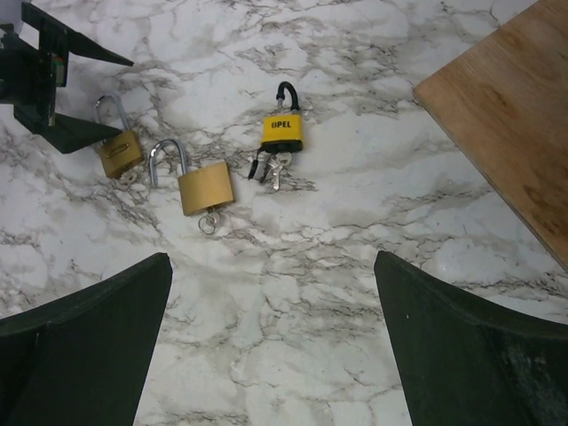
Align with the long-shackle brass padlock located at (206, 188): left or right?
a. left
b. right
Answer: a. left
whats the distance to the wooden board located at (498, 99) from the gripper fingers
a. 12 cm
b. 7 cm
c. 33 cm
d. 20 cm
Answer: c. 33 cm
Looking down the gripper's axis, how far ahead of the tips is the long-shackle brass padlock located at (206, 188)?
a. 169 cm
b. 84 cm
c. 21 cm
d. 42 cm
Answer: c. 21 cm
